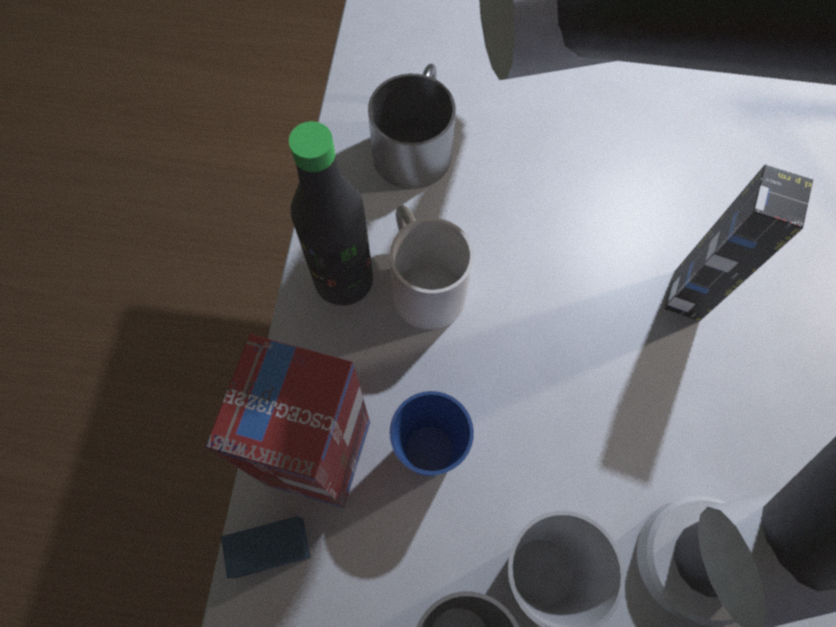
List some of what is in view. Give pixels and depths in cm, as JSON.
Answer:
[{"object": "box", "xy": [293, 421], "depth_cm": 43.5}, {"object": "mug", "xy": [429, 267], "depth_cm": 68.2}]

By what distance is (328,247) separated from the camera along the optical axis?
0.553m

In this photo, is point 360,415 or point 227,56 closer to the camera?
point 360,415

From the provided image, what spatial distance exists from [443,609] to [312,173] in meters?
0.349

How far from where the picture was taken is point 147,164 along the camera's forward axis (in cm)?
177.9

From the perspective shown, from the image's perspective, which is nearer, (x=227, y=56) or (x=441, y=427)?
(x=441, y=427)

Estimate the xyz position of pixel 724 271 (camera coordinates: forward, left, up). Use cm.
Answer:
(57.3, -25.9, 3.6)

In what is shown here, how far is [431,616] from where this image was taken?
50.1cm

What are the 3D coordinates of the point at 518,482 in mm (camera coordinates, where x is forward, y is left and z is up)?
(609, -90, -151)

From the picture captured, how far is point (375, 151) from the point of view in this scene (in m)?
0.690

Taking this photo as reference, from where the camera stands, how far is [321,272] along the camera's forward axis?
1.974 ft

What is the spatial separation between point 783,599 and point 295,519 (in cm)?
35.9

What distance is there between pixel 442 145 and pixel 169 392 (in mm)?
1123

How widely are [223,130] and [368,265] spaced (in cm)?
135.4

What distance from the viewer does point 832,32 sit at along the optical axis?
0.756ft

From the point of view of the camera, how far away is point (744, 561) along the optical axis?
411mm

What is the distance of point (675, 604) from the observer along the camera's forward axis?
0.542 m

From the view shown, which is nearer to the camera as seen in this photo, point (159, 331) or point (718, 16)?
point (718, 16)
